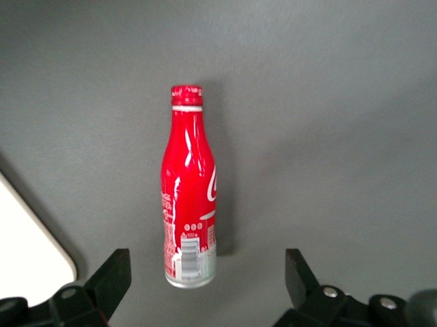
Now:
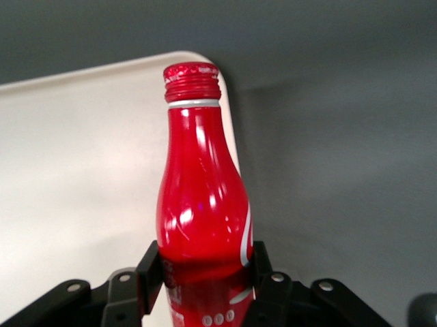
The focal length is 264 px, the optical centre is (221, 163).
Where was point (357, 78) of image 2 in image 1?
[29, 52]
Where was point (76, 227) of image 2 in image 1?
out of view
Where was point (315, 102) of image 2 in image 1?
[11, 85]
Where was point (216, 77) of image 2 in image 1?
moved
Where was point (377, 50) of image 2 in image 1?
[31, 24]
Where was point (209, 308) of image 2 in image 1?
moved
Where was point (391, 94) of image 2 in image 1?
[60, 53]
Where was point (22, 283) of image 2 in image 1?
out of view
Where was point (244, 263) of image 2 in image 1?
moved
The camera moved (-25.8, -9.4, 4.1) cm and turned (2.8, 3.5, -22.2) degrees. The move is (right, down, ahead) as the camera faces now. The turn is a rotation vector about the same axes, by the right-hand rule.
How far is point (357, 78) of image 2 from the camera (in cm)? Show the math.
Same point in image 1: (29, 52)
Lens distortion: small
Without the rotation = (29, 52) rotated by (-2.8, -3.5, 22.2) degrees = (65, -5)
Shift in x = 65 − 357 = -292 px
Pixels from centre = 65 − 221 = -156 px
Depth = (focal length × move right − pixels from centre × move ahead) ÷ shift = (264 × (-25.8) − (-156) × 4.1) ÷ (-292) = (-6811.2 − (-639.6)) ÷ (-292) = -6171.6 ÷ (-292) = 21.1 cm
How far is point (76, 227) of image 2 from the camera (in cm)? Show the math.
Same point in image 1: out of view, so can't triangulate
Depth ≈ 23.3 cm
